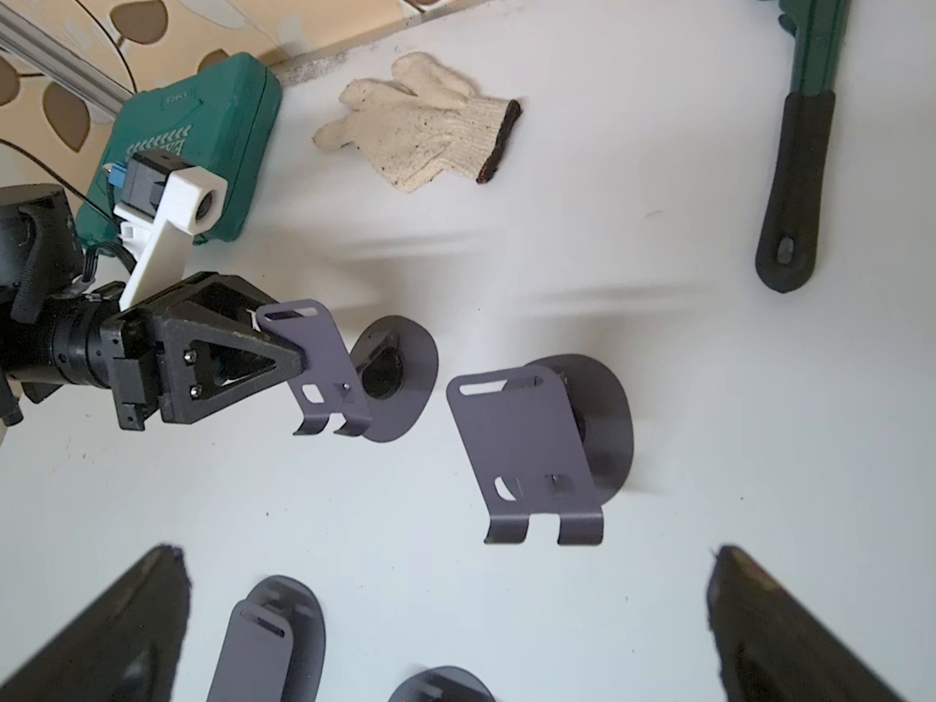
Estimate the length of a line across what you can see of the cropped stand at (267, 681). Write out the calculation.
Physical size ≈ 6.7 cm
Opposite edges: (218, 665), (314, 698)
Size in the image = √((314 − 218)² + (698 − 665)²) = 102 px
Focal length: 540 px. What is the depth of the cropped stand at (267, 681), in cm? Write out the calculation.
Depth = focal length × physical size / size in the image = 540 × 6.7 / 102 = 35.5 cm
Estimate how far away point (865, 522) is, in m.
0.234
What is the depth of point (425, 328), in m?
0.387
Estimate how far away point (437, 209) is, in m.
0.422
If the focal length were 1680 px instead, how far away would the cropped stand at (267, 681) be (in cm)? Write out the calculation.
Depth = focal length × physical size / size in the image = 1680 × 6.7 / 102 = 110.4 cm
